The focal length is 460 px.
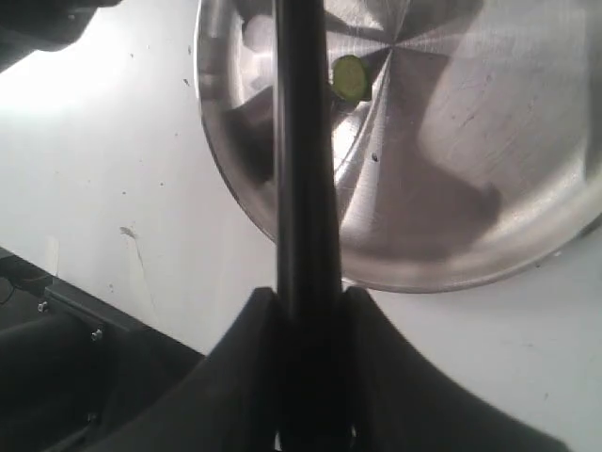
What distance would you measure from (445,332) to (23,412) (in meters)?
0.298

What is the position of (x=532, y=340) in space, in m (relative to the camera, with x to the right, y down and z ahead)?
(0.115, 0.066, 0.232)

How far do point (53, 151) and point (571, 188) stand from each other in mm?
410

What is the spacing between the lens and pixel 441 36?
0.790 feet

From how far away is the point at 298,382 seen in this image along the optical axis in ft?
0.321

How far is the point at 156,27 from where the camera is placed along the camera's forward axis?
0.348 m

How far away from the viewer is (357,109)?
267mm

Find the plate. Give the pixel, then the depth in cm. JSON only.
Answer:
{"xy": [470, 188], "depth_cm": 23.8}

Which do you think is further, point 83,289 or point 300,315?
point 83,289

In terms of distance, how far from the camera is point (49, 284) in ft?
1.412

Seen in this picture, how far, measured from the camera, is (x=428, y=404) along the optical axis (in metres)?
0.071

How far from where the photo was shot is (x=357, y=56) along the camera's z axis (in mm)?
264

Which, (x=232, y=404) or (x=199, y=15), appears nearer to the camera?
(x=232, y=404)

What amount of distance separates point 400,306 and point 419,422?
0.206 m

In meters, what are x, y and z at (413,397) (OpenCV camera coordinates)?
(0.018, 0.030, 0.073)

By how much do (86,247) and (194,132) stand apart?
0.532 feet

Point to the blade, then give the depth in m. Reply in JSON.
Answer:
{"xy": [306, 141], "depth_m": 0.112}

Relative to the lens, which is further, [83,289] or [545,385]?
[83,289]

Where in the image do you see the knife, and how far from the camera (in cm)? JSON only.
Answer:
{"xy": [303, 160], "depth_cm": 11.1}

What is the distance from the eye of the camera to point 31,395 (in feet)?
1.111
